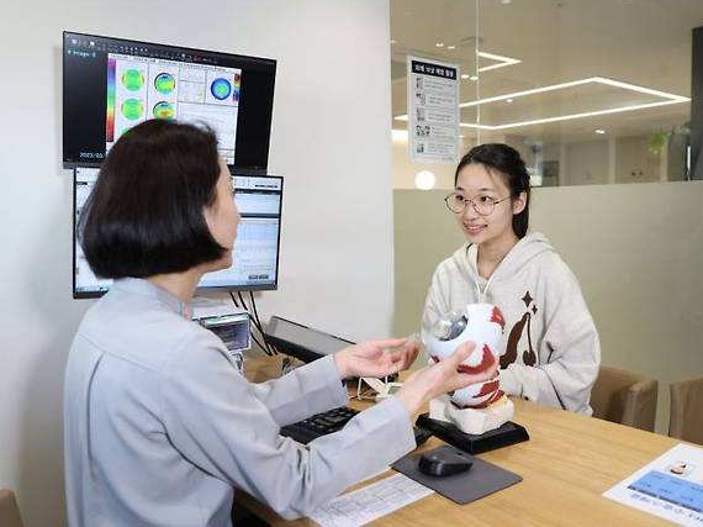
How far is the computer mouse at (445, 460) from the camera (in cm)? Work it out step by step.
Edges: (417, 466), (471, 459)
True span ≈ 10.2 cm
Span in the image = √((471 − 417)² + (466 − 459)²) = 54 px
Focal length ≈ 600 px
Distance from the camera = focal length × true span ÷ span in the image = 600 × 10.2 ÷ 54 = 113.3 cm
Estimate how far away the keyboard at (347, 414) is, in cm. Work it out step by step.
Edges: (280, 431), (431, 435)
True span ≈ 33.5 cm
Span in the image = √((431 − 280)² + (435 − 431)²) = 151 px
Distance from the camera = focal length × true span ÷ span in the image = 600 × 33.5 ÷ 151 = 133.1 cm
